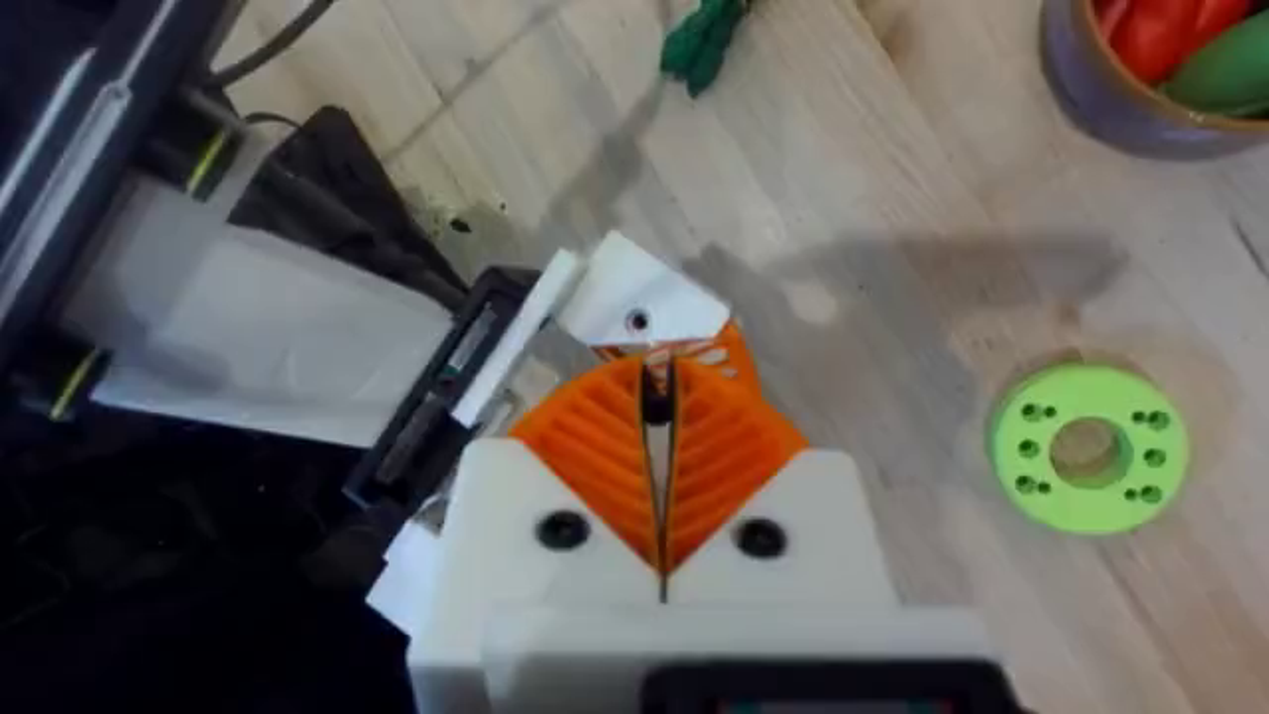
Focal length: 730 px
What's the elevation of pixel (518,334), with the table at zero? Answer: Its height is 0.194 m.
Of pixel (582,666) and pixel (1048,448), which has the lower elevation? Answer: Pixel (1048,448) is lower.
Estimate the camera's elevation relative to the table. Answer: It's 0.423 m up.
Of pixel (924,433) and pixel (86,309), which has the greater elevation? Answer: It's pixel (86,309).
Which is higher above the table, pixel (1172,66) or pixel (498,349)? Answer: Pixel (498,349) is higher.
